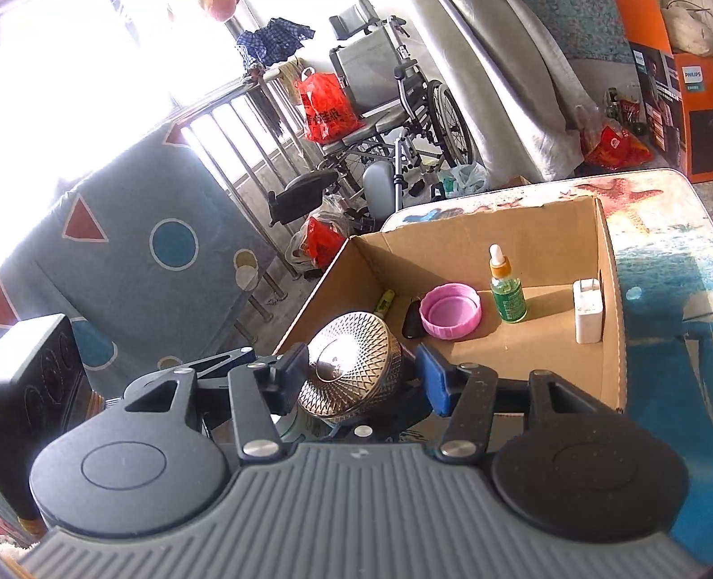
(1) Distance from the box at (513, 231) to the green tube at (386, 300)? (in cm)
Solution: 21.0 centimetres
(2) Taking the lid at (351, 370) as the reference, how far behind it is the box at (513, 231) in depth? (in cm)
Solution: 19.9 centimetres
(3) Which one is deeper in the image, the white charger at (587, 312) or the surface at (255, 189)?
Solution: the surface at (255, 189)
(4) Need depth of the pink cap at (450, 312) from the camera. (in cm)
Solution: 40.9 centimetres
(5) distance the surface at (369, 298) and the pink cap at (450, 312)
(in cm)
Solution: 11.9 centimetres
(6) Tell me if the green tube at (386, 300) is nearer to the camera than 30 centimetres.
Solution: no
